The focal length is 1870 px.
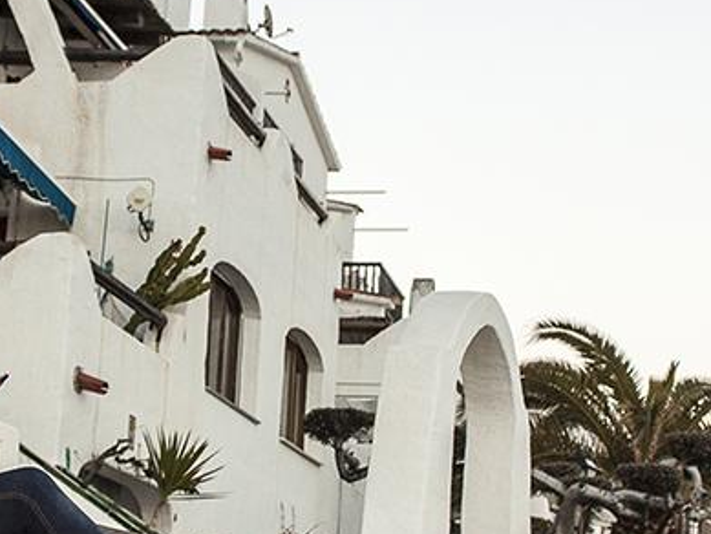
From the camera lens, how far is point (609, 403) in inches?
943

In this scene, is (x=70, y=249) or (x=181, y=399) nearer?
(x=70, y=249)

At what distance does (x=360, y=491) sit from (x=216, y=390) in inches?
306

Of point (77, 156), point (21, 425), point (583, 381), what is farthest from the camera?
point (583, 381)

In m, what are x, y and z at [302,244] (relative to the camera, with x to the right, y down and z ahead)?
(-0.76, -0.33, 26.88)

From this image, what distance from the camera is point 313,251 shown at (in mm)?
27486

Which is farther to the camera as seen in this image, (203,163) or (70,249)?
(203,163)

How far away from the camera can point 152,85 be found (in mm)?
20630

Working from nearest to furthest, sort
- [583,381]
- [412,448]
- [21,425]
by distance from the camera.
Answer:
[412,448], [21,425], [583,381]

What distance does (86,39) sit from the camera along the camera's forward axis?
2219 cm

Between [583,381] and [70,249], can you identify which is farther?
[583,381]

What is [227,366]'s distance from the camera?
967 inches

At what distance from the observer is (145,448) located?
63.8 feet

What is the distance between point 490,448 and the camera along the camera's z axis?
11.1m

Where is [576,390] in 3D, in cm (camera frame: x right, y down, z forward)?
(277, 155, 2383)

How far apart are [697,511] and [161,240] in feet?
22.4

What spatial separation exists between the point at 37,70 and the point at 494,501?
10.2m

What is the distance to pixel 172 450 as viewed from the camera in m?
18.8

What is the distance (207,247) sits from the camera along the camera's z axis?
834 inches

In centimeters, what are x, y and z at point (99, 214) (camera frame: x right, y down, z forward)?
(-280, -57, 2036)

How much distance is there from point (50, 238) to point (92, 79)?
5612 millimetres

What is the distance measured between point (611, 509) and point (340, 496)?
34.7 ft

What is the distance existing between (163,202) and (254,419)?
505cm
